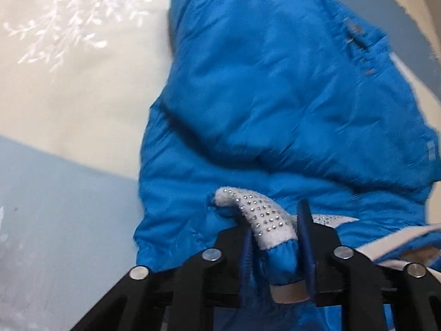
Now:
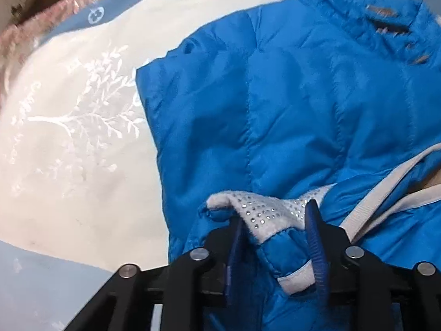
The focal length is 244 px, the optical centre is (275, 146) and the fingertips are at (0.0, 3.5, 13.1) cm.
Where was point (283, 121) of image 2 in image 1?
[282, 65]
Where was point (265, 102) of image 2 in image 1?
[278, 44]
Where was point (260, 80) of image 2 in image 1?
[278, 29]
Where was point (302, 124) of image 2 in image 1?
[291, 75]
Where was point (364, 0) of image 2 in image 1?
[346, 12]
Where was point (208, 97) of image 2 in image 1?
[245, 17]
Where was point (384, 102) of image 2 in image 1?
[340, 87]
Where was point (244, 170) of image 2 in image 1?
[249, 82]
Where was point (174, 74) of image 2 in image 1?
out of view
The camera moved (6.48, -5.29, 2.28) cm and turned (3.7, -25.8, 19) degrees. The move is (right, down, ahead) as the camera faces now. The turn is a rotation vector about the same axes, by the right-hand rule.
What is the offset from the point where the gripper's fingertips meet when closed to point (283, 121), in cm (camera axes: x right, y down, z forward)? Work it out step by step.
Same point in image 1: (282, 65)
Lens distortion: small
Without the rotation = (282, 65) rotated by (-3.7, 25.8, -19) degrees = (370, 58)
Shift in x = 370 - 283 = 87 px
Pixels from centre = 370 - 275 = 95 px
Depth = (focal length · move right - pixels from centre · move ahead) / shift = (244 · 6.48 - 95 · 2.28) / 87 = (1581.12 - 216.6) / 87 = 1364.52 / 87 = 15.7 cm
Right of the camera = (x - centre x) · depth / focal length = (283 - 275) · 15.7 / 244 = 0.5 cm
Down from the camera = (y - centre y) · depth / focal length = (121 - 146) · 15.7 / 244 = -1.6 cm
From the fingertips = (right, down, depth) - fingertips = (0.5, -1.6, 15.7) - (0.0, 3.5, 13.1) = (0.5, -5.1, 2.6) cm
Between the fingers? no
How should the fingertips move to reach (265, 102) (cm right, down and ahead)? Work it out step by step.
Same point in image 1: (278, 44)
Lens distortion: small
Without the rotation = (278, 44) rotated by (-3.7, 25.8, -19) degrees = (358, 41)
Shift in x = 358 - 265 = 93 px
Pixels from centre = 358 - 275 = 83 px
Depth = (focal length · move right - pixels from centre · move ahead) / shift = (244 · 6.48 - 83 · 2.28) / 93 = (1581.12 - 189.24) / 93 = 1391.88 / 93 = 15.0 cm
Right of the camera = (x - centre x) · depth / focal length = (265 - 275) · 15.0 / 244 = -0.6 cm
Down from the camera = (y - centre y) · depth / focal length = (102 - 146) · 15.0 / 244 = -2.7 cm
From the fingertips = (right, down, depth) - fingertips = (-0.6, -2.7, 15.0) - (0.0, 3.5, 13.1) = (-0.6, -6.2, 1.9) cm
Between the fingers? no
